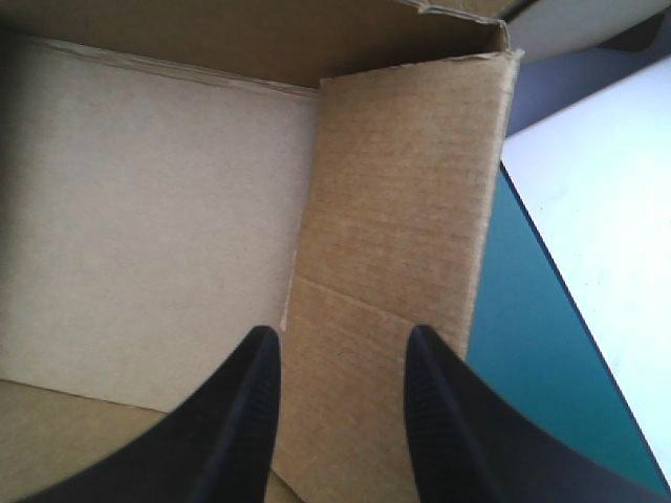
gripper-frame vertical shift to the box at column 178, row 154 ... up by 0.6 in
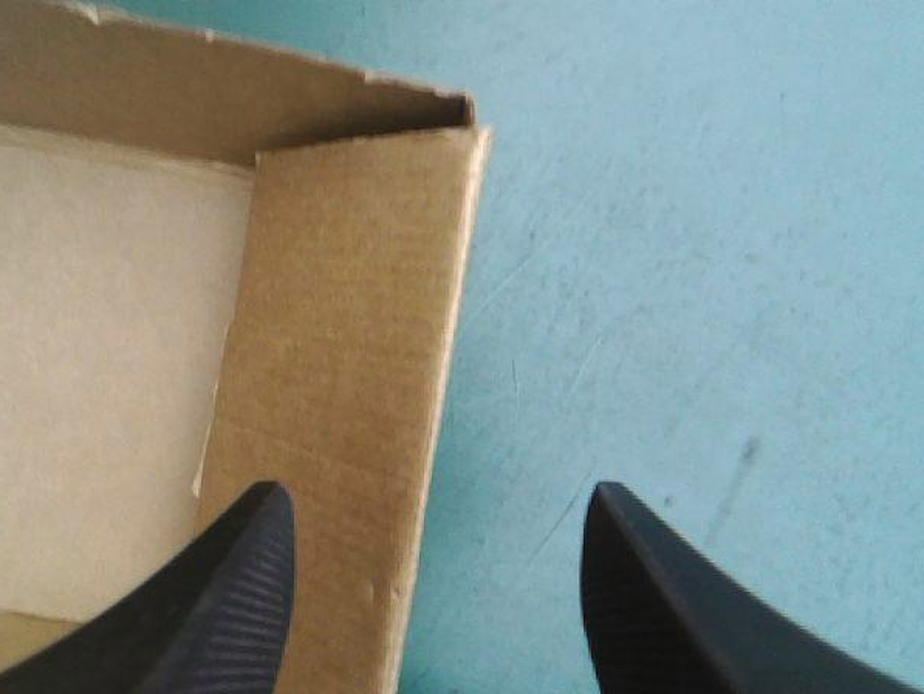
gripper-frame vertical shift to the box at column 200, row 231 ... up by 0.4 in
